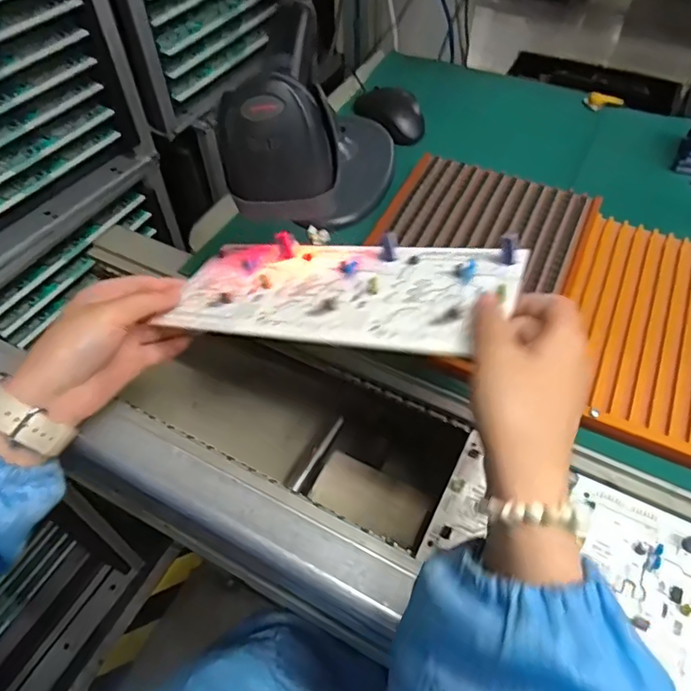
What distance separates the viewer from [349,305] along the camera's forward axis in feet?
1.200

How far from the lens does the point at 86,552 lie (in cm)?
95.8

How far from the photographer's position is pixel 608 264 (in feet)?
1.621

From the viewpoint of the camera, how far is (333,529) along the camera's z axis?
1.193 ft

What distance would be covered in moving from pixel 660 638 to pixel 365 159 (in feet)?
1.618

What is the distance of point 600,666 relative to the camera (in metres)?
0.224

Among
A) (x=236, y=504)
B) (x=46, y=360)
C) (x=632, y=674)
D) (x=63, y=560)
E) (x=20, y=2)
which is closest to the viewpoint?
(x=632, y=674)

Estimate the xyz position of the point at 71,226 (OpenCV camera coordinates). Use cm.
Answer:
(-32.7, -14.2, 64.6)

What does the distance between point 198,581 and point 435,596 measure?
940mm

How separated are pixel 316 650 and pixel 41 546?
604 millimetres

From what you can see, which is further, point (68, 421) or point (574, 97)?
point (574, 97)

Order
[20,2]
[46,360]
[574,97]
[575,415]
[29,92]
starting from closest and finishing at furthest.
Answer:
[575,415] < [46,360] < [20,2] < [29,92] < [574,97]

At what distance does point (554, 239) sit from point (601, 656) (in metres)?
0.357

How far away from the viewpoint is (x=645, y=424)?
0.397 meters

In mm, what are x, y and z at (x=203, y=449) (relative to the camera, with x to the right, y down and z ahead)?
(-108, 79, 410)

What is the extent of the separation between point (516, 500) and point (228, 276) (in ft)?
0.912

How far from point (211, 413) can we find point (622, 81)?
1.967m

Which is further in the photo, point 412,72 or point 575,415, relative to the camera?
point 412,72

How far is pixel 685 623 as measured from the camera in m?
0.335

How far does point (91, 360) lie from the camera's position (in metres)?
0.354

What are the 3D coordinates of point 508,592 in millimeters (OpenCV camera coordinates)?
(74, 112, 245)

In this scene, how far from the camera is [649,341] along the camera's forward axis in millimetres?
442

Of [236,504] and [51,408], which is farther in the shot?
[236,504]
